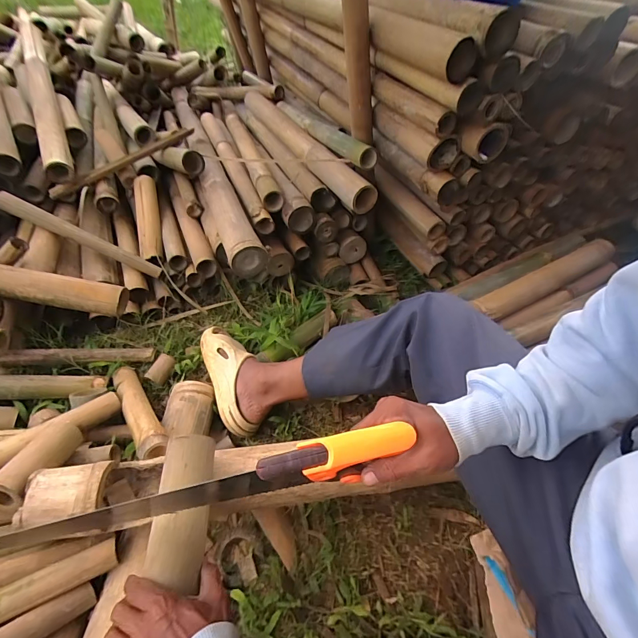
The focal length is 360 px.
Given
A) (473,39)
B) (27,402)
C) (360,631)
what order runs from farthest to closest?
(27,402)
(473,39)
(360,631)

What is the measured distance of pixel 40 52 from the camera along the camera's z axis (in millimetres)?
1263

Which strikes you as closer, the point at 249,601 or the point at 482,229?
the point at 249,601

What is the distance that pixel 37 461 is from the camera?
0.516 metres

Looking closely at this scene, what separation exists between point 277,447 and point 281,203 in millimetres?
619

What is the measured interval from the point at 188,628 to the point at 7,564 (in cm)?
29.5

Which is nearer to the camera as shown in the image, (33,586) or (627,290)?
(627,290)

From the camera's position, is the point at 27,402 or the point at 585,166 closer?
the point at 27,402

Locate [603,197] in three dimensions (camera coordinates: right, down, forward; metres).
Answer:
(0.879, -0.376, 1.097)

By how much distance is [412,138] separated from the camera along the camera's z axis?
77.0cm

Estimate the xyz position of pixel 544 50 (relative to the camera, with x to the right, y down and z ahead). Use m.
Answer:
(0.409, -0.487, 0.644)

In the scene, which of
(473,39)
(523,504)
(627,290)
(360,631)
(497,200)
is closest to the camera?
(627,290)

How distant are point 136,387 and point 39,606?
352mm

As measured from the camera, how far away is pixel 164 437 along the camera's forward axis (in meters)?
0.572

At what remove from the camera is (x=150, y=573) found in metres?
0.384

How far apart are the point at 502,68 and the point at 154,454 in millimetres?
884

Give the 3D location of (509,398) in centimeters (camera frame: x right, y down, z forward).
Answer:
(18.0, 7.5, 33.6)

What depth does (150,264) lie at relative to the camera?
918 mm

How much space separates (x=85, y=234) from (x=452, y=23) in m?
0.907

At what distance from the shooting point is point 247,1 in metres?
1.382

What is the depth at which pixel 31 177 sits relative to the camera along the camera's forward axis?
95.9 centimetres

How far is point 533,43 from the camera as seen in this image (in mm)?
639

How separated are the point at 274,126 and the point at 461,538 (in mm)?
1220
